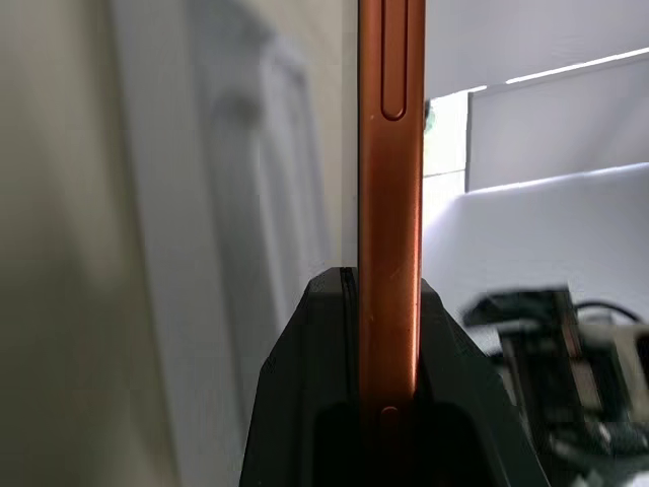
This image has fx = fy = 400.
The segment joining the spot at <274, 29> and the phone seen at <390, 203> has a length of 19 centimetres.
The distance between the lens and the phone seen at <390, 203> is 6 centimetres.
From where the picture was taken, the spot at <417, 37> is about 6 centimetres away.
